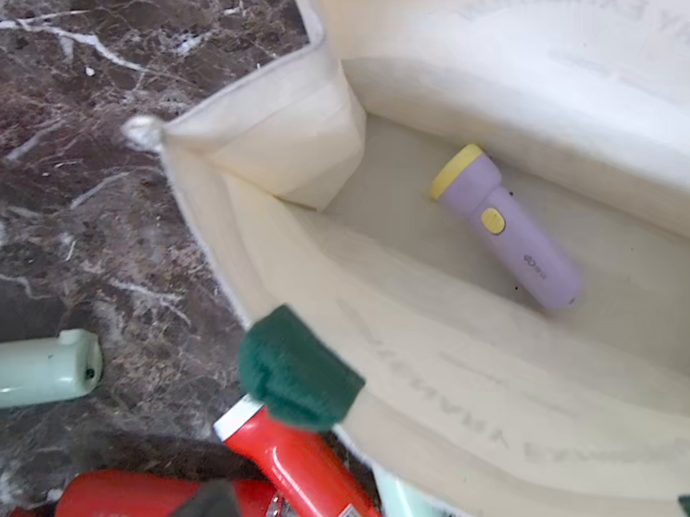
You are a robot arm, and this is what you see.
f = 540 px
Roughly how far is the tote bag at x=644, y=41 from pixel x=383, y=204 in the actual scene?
I'd say 20.0 centimetres.

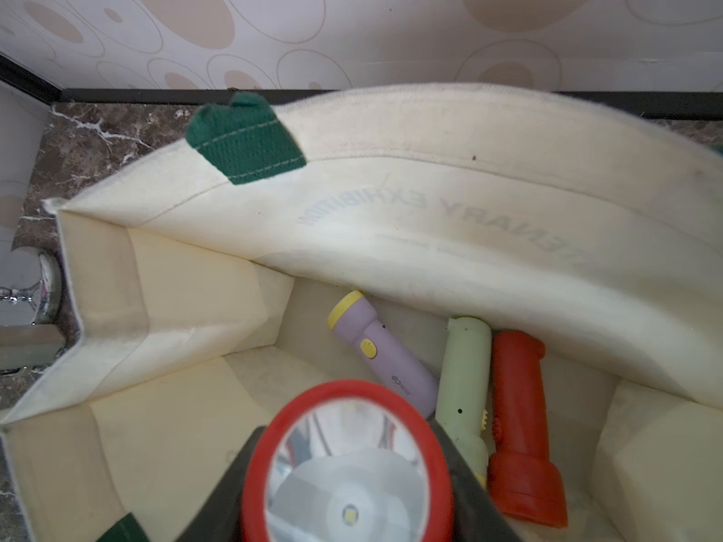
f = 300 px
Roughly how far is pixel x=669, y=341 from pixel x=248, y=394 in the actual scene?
I'd say 26.4 centimetres.

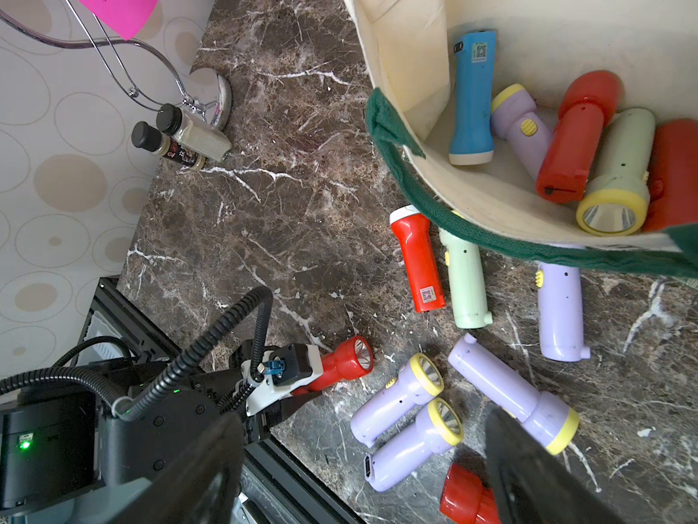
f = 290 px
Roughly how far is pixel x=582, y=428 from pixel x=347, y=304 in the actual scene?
I'd say 28.4 centimetres.

